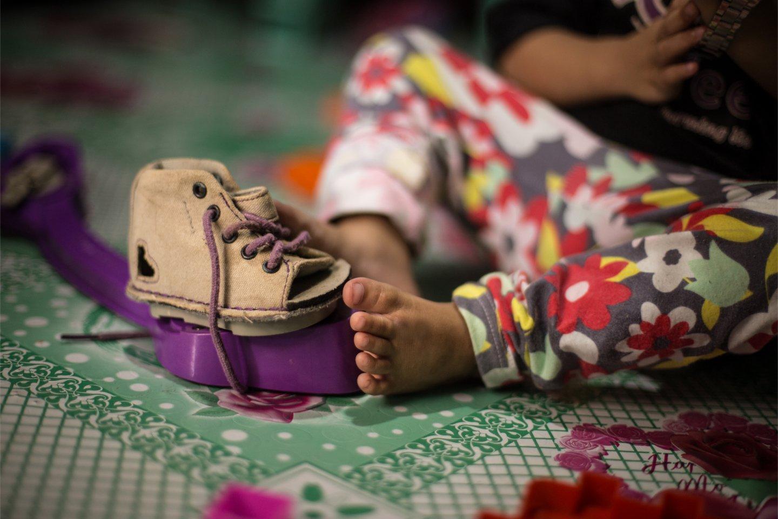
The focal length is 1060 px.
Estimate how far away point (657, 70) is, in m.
0.563
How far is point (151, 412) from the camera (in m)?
0.471
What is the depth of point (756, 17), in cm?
49.5
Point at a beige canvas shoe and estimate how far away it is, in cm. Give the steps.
Position in the image: (223, 253)
Edge pixels: (130, 201), (329, 313)
Size in pixels = √((329 − 130)² + (313 − 201)²) = 228 px
True size ≈ 10.5 cm
Depth = focal length × true size / size in pixels = 1060 × 10.5 / 228 = 48.8 cm
